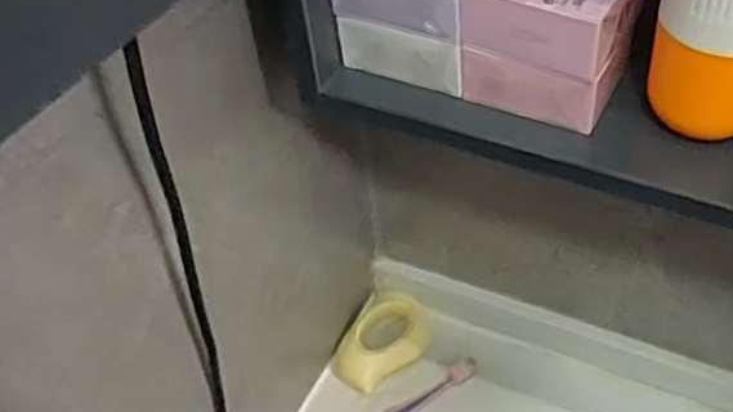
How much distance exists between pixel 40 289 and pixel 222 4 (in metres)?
0.17

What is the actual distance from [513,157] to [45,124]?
0.770 feet

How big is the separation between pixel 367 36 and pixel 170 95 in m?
0.11

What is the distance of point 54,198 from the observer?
15.24 inches

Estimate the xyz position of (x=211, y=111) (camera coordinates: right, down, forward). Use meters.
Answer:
(-0.086, -0.054, 0.474)

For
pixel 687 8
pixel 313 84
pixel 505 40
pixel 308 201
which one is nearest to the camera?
pixel 687 8

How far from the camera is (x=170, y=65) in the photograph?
42.6 cm

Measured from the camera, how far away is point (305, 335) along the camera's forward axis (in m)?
0.69

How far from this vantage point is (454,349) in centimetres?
73.5

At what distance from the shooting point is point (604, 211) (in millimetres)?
594

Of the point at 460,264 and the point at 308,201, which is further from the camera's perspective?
the point at 460,264

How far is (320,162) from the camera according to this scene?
1.981 ft

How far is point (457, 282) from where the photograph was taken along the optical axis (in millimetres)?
755

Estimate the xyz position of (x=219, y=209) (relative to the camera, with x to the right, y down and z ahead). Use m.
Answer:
(-0.089, 0.003, 0.509)

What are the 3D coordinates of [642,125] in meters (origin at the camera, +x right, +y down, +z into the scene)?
(0.153, -0.045, 0.426)

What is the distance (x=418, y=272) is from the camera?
75.8cm

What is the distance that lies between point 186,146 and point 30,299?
0.12m

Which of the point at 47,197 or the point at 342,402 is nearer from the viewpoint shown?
the point at 47,197

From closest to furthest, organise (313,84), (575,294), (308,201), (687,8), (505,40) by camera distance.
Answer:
1. (687,8)
2. (505,40)
3. (313,84)
4. (308,201)
5. (575,294)

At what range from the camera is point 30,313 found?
1.283ft

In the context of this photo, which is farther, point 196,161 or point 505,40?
point 196,161

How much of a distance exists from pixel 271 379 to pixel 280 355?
2.0cm
